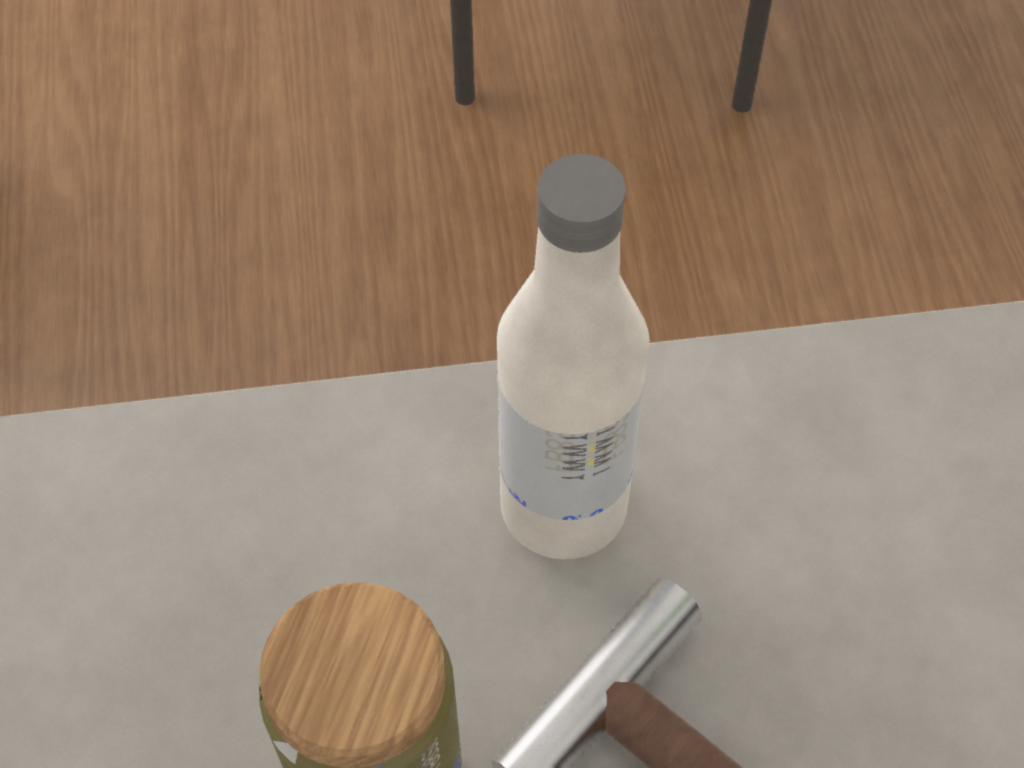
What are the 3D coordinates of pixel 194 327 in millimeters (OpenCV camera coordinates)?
(-395, -70, 1867)

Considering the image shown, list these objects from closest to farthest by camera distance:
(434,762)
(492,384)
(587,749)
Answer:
(434,762)
(587,749)
(492,384)

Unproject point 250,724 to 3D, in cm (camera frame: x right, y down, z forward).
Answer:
(-11.3, 14.8, 65.2)

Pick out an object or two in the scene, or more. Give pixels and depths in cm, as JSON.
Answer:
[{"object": "bottle", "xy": [571, 370], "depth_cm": 56.6}]

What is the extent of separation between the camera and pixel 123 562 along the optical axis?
693 mm

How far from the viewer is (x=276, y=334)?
1.861m

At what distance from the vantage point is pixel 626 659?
639mm

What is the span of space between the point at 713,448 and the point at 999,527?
0.137 m

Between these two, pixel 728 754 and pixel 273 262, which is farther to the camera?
pixel 273 262

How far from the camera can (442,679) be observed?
1.677ft

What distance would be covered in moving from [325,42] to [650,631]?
162.5 cm

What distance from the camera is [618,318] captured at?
560mm

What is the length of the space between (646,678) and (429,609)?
0.104 metres

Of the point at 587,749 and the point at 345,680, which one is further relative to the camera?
the point at 587,749

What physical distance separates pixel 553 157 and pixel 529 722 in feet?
4.762

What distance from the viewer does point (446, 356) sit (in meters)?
1.843

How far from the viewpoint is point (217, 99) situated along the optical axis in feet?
6.786

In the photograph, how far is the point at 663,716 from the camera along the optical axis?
0.627 m
